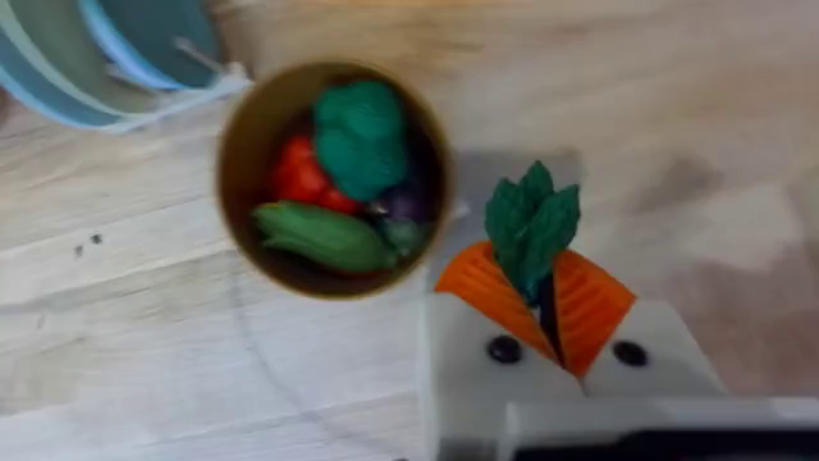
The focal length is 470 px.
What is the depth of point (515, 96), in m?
0.35
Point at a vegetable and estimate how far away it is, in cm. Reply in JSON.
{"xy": [316, 232], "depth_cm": 28.8}
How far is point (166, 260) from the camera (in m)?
0.38
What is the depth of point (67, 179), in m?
0.39
